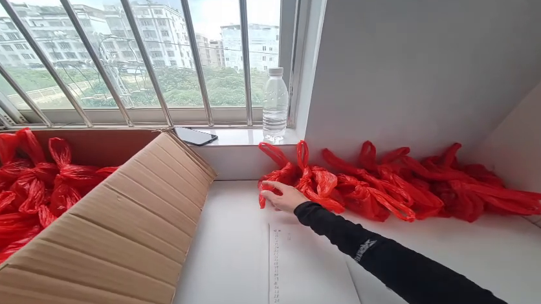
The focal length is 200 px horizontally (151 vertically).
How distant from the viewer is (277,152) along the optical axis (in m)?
0.558

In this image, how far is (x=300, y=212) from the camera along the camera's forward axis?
34.9 cm

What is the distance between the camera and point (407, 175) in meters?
0.585

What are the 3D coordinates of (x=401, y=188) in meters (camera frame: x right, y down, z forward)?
(0.299, 0.112, 0.465)

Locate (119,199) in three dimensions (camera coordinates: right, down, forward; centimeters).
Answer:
(-20.6, 8.5, 26.4)

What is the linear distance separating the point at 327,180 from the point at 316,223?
0.173m

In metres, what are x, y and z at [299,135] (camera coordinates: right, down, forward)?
(0.089, -0.066, 0.637)

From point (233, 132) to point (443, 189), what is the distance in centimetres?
64.1

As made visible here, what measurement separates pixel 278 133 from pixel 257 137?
0.171 metres

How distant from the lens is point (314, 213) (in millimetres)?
331

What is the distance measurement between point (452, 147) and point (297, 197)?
1.809ft

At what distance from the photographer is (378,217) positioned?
1.528ft

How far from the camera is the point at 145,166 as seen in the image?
0.345 m

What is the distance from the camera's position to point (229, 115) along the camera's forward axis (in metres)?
0.772

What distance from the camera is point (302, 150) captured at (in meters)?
0.563

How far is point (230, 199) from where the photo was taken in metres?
0.536
